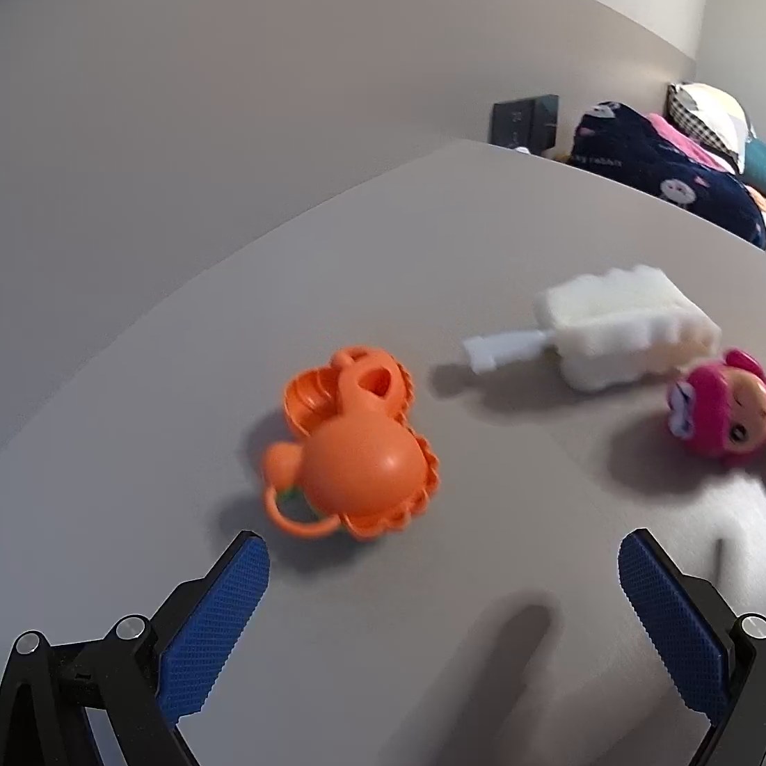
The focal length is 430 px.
Taking error as where the robot ended minus where it should be, in image x increasing rightward: if it should be at the pink doll but ended at the orange toy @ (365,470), is the error negative or positive?
Negative.
Which direction would be a mistaken instruction for sliding from the orange toy over to the pink doll in this image, right or left?
Left.
